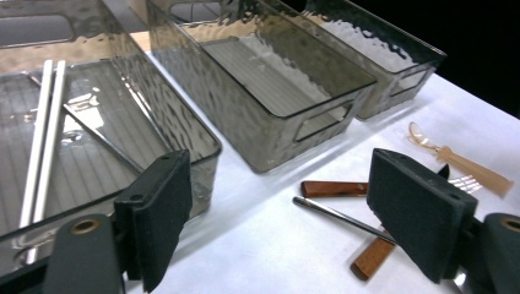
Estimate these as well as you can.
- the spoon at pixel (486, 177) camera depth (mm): 316
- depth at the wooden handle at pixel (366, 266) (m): 0.212
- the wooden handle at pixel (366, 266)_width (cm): 1.6
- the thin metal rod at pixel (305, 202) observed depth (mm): 249
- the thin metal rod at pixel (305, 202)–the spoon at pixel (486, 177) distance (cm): 23.9
